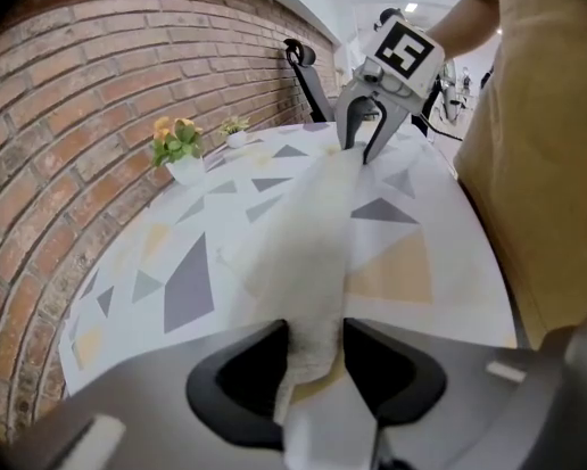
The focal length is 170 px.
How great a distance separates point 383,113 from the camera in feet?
0.62

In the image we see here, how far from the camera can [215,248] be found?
0.627ft

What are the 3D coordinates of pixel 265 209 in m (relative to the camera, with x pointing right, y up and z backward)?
(-0.036, 0.032, -0.220)

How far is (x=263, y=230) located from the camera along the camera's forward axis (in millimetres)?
193

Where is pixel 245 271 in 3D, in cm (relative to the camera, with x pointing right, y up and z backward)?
(-4.6, -3.5, -15.9)

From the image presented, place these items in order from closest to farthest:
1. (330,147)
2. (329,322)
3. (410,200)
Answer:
(329,322) → (410,200) → (330,147)

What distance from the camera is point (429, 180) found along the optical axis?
191 millimetres

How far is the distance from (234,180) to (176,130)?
0.512 feet

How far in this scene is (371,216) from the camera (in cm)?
17.0

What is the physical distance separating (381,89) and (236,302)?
11.91 inches

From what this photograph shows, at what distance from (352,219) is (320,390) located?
0.15 metres

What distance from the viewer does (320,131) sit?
421 millimetres

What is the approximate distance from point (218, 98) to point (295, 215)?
0.58m

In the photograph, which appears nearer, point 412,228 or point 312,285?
point 312,285

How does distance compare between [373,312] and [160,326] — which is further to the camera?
[160,326]

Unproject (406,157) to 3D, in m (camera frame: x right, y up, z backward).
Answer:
(0.193, 0.137, -0.244)

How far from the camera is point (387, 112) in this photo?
0.18m

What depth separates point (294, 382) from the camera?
3.50 inches

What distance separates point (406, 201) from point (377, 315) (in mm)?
140

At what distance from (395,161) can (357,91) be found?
125 mm

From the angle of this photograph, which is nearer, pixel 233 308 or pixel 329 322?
pixel 329 322

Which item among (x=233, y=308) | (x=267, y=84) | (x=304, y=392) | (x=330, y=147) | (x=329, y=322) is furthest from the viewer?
(x=267, y=84)

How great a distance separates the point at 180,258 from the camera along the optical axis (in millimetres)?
195
